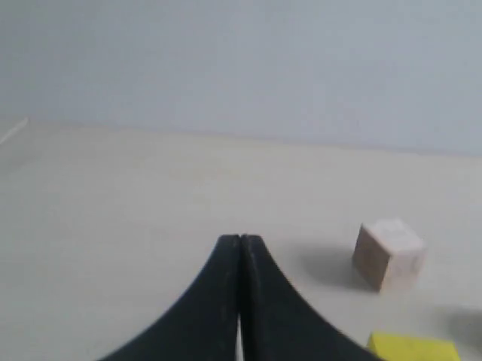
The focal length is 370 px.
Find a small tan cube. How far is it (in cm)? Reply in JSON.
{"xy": [388, 256], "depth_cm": 37.3}
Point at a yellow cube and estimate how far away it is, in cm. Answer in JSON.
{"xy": [390, 347], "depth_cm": 26.5}
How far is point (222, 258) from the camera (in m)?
0.098
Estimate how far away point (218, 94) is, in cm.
65.7
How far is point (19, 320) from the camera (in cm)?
32.9
